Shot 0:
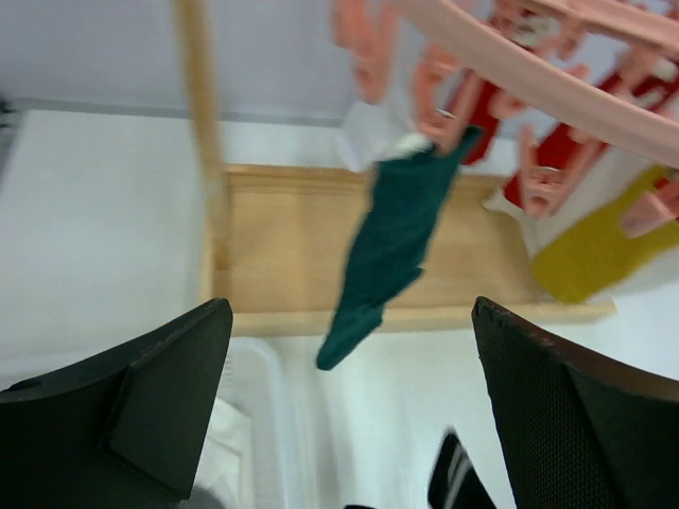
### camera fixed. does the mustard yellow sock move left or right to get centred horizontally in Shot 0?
Left.

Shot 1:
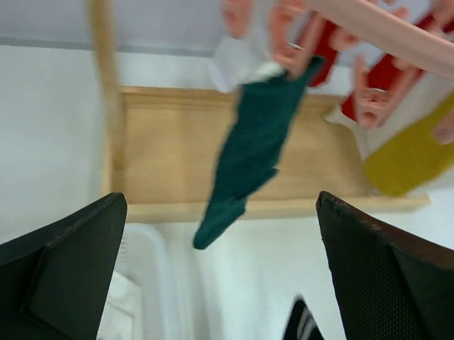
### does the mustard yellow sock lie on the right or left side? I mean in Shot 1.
Right.

